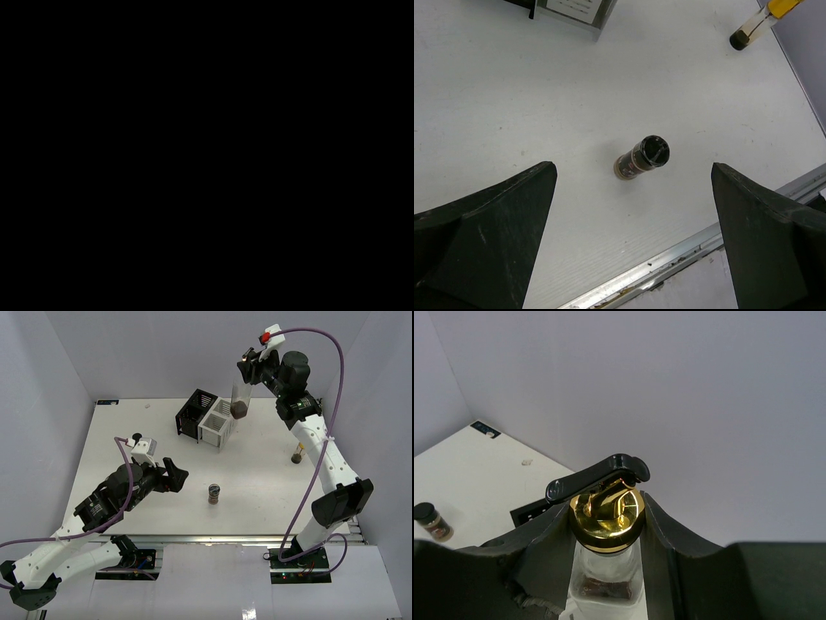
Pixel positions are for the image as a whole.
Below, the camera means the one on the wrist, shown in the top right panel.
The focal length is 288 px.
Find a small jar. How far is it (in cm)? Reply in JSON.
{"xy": [642, 157], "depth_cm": 34.9}
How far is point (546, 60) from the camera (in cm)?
44.9
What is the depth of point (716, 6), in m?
0.661
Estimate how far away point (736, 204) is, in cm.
11.1
